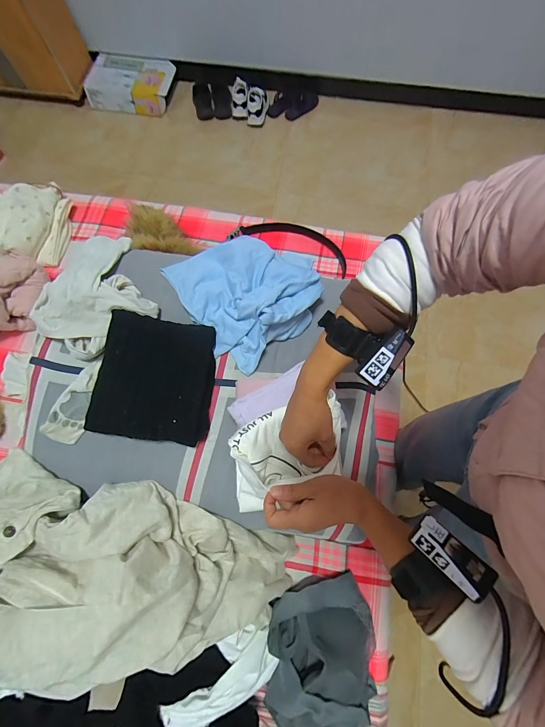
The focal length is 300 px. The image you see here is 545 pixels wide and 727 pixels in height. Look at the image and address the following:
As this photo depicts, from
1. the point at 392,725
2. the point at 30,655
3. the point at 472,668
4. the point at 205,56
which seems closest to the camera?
the point at 472,668

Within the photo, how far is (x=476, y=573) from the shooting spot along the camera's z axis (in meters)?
0.25

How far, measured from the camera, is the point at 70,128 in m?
1.53

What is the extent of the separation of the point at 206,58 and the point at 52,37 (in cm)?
65.8

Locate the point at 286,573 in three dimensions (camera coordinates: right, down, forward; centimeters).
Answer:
(3.4, 47.1, 65.2)

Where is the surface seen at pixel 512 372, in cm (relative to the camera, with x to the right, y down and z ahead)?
(100.8, 3.9, 120.9)

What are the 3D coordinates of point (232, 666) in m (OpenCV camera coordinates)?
(-0.072, 0.554, 0.531)

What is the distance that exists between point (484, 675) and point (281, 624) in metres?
0.47

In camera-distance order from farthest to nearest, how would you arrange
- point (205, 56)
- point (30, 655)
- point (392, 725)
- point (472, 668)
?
point (205, 56)
point (392, 725)
point (30, 655)
point (472, 668)

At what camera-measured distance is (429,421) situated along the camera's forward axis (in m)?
0.61

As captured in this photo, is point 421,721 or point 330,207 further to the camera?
point 330,207

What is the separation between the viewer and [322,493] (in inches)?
13.02

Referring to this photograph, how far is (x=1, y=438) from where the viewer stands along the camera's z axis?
743mm

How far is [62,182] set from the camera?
152.3 cm

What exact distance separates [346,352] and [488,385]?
122.5 cm

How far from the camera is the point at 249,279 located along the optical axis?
1.740ft

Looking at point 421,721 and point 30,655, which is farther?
point 421,721

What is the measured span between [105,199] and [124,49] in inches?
44.62

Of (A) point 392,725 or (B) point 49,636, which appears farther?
(A) point 392,725

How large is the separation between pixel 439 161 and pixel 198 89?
50.44 inches

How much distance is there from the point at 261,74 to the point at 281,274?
1567 millimetres

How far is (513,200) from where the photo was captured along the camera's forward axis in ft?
0.72

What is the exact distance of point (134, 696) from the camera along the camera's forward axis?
483 mm
